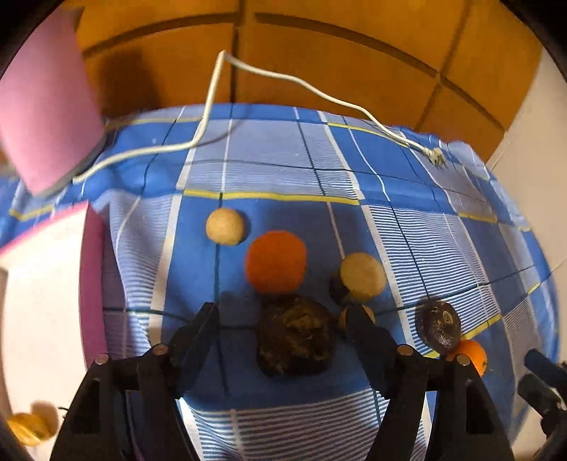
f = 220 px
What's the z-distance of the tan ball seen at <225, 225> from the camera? 14.0cm
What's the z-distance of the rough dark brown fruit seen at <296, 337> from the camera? 10.2cm
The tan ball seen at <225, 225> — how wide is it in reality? 2.7cm
